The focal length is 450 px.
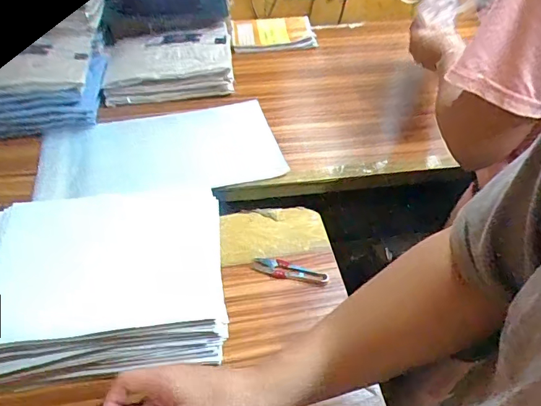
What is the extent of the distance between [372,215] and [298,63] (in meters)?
0.418

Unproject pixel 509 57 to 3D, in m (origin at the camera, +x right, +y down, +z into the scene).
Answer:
(0.243, -0.148, 0.463)

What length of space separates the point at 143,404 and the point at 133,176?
49.8 centimetres

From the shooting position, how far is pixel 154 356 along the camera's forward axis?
1.589ft

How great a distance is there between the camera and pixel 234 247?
2.091ft

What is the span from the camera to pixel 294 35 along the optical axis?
112.7 centimetres

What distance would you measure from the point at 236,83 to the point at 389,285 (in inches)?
25.15

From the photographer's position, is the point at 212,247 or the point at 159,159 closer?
the point at 212,247

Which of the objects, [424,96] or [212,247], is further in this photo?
[424,96]

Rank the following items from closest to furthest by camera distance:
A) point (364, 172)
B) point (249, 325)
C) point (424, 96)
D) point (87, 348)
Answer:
point (87, 348) < point (249, 325) < point (364, 172) < point (424, 96)

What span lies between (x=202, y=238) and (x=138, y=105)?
37.5 cm

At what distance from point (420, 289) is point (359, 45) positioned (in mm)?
877

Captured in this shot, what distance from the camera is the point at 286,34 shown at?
1.141 m

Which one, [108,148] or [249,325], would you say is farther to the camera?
[108,148]

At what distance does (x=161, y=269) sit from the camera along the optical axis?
635mm

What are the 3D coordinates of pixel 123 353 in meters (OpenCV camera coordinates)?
(-0.153, 0.156, 0.474)

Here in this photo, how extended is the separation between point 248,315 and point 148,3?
0.685 meters

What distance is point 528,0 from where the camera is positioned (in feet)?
1.397

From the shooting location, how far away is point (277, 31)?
1.133 meters

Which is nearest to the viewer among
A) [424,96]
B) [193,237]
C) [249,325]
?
[249,325]

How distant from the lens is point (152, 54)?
0.898 m

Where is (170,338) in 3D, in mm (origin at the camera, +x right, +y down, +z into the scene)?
(-104, 142, 474)

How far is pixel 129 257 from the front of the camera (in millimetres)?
623
